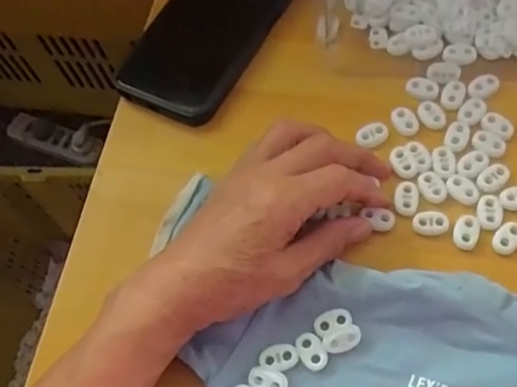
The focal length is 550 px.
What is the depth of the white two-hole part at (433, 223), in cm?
33.9
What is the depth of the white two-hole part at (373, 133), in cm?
36.5
